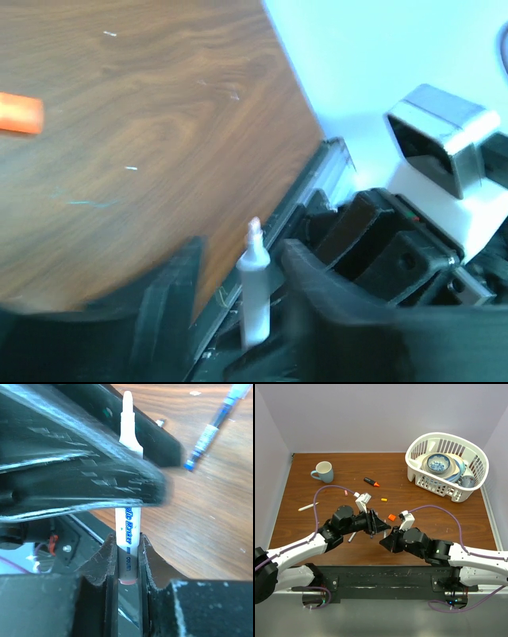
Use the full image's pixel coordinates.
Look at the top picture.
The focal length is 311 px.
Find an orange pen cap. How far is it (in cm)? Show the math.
Location: (20, 111)
Edges: (18, 131), (23, 96)
Span in the image = √((23 - 18)² + (131 - 96)²) = 35 px
Real span ≈ 2.6 cm
Depth = focal length × real span / span in the image = 311 × 2.6 / 35 = 23.1 cm
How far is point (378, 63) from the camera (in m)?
0.601
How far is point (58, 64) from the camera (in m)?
0.264
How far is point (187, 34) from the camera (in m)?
0.399
